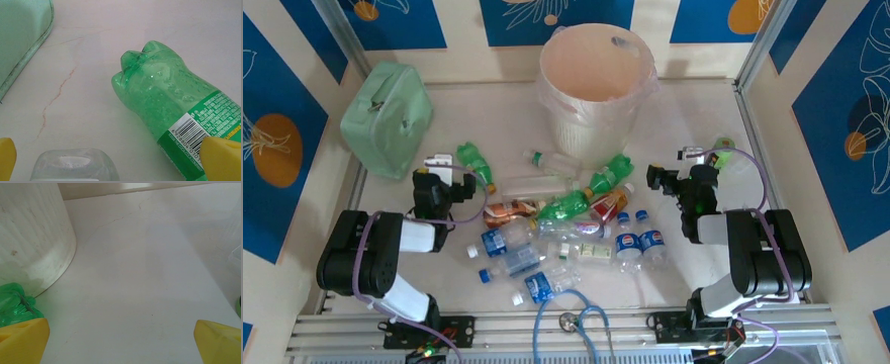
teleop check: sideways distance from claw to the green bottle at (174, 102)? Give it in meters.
right by 0.044 meters

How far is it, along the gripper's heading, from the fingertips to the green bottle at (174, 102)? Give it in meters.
0.033 meters

